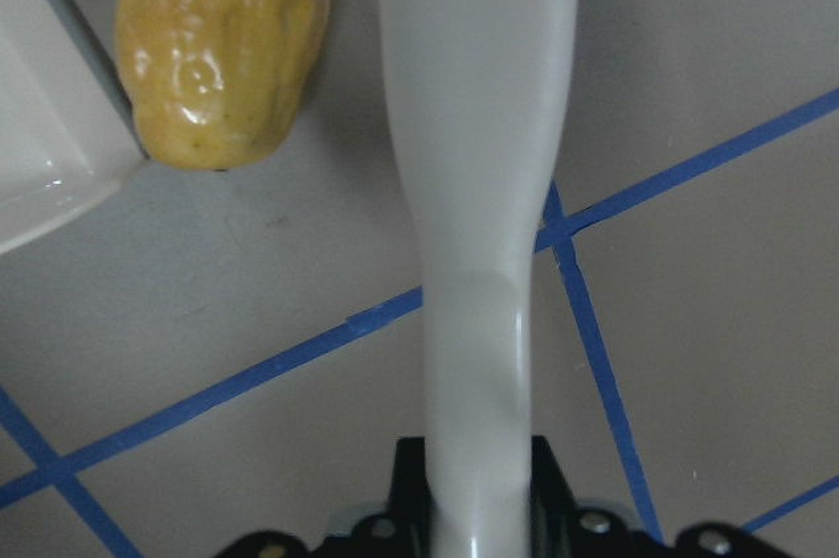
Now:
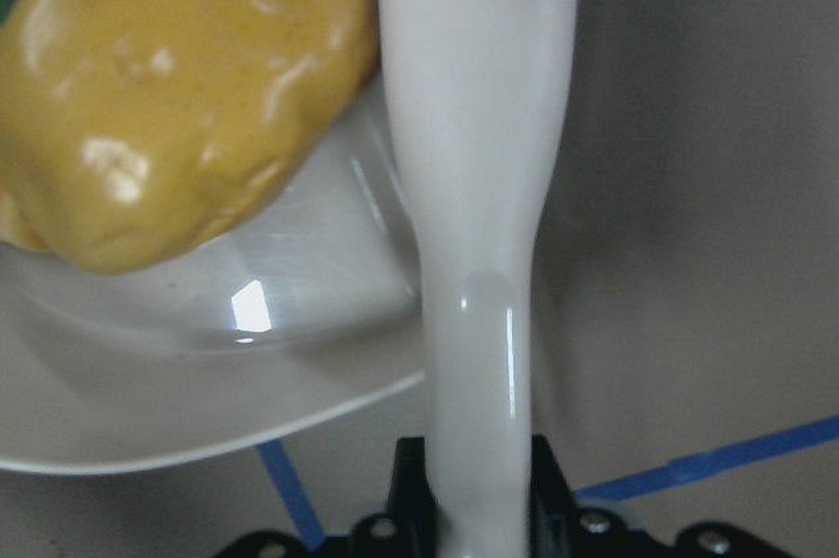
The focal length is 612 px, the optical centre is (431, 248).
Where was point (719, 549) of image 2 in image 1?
on the gripper
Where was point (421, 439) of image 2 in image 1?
on the gripper
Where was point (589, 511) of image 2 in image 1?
on the gripper
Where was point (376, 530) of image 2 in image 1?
on the gripper
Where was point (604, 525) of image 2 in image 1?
on the gripper
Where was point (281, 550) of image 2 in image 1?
on the gripper
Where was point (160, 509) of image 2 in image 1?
out of view
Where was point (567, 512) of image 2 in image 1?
on the gripper
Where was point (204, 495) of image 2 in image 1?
out of view
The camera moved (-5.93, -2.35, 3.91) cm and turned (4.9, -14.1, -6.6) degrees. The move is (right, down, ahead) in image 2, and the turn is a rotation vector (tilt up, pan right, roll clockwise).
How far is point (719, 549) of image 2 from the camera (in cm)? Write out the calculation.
Match in image 1: it moves with the camera, so can't triangulate
Depth ≈ 10.2 cm
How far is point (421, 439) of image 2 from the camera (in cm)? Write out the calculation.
Match in image 1: it moves with the camera, so can't triangulate
Depth ≈ 15.6 cm
